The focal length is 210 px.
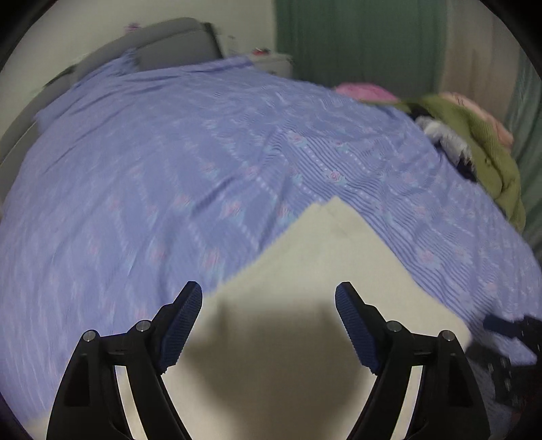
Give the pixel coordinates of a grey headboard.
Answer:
(176, 44)

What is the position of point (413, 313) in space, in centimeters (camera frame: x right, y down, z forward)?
(15.1, 8.7, 16.5)

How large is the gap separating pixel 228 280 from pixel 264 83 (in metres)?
0.624

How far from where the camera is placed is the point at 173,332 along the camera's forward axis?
7.4cm

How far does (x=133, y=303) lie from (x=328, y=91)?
65.1 centimetres

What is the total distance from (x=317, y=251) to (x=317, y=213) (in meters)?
0.049

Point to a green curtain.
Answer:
[356, 44]

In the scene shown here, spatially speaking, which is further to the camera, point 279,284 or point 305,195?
point 305,195

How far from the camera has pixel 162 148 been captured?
1.078 ft

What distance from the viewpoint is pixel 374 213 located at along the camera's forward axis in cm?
23.5

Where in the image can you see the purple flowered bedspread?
(169,169)

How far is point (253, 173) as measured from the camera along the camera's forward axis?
276 mm

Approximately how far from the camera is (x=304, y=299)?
0.182 metres

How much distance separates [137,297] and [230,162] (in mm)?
217

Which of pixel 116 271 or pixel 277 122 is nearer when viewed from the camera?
pixel 116 271

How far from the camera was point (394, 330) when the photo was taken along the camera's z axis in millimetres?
66

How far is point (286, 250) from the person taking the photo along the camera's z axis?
209 millimetres

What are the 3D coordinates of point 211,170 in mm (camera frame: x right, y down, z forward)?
(-81, -86, 282)

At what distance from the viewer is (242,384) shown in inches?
5.57

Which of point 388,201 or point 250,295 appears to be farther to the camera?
point 388,201
